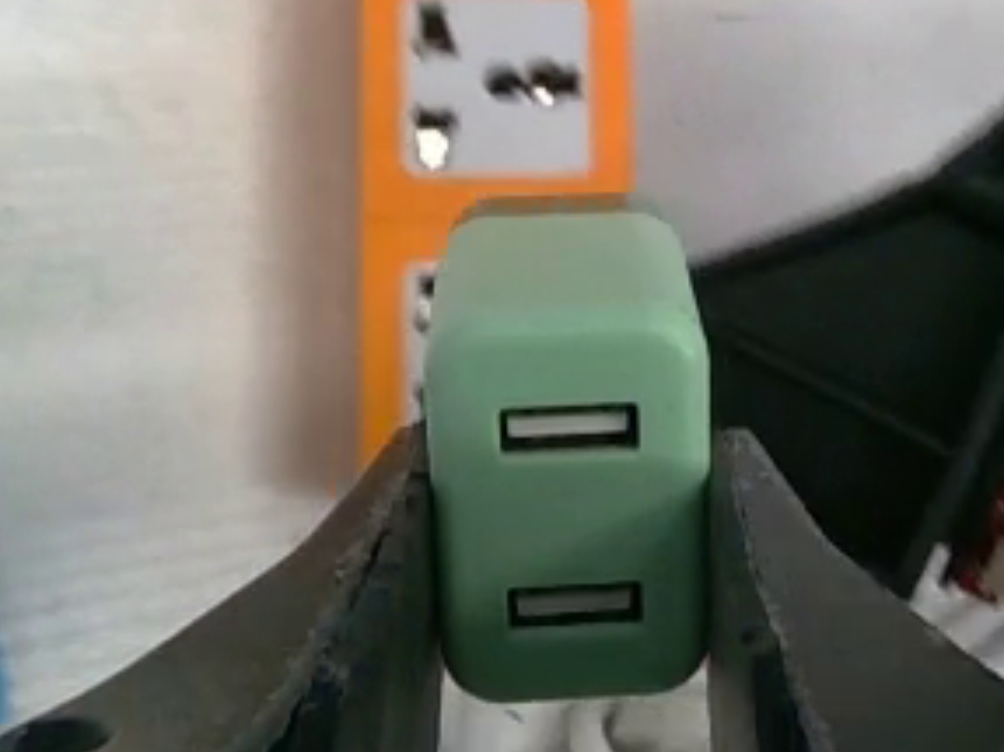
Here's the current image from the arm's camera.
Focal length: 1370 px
Nearer to camera: the orange power strip, or the green USB plug at column 568, row 403?
Answer: The green USB plug.
Give an estimate of the overall length of the green USB plug at column 568, row 403. Report lengths in centimetres. Spell it out.
Answer: Five centimetres.
